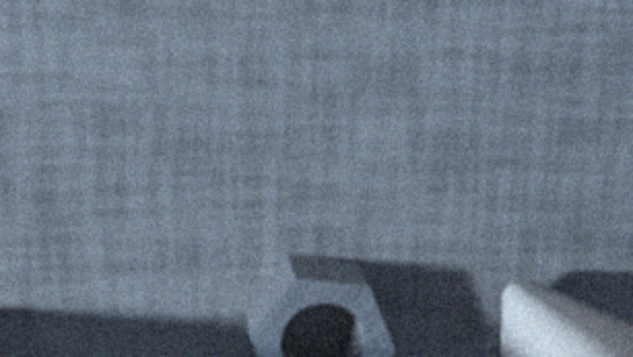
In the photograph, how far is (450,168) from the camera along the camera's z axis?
12.6cm

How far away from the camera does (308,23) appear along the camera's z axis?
4.59 inches

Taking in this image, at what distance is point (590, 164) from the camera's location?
0.129 metres

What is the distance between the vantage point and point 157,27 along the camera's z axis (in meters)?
0.113

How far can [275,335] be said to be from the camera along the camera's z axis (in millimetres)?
117

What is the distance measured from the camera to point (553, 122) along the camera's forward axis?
126 mm

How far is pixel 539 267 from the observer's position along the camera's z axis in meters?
0.132

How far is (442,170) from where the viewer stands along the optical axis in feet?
0.412
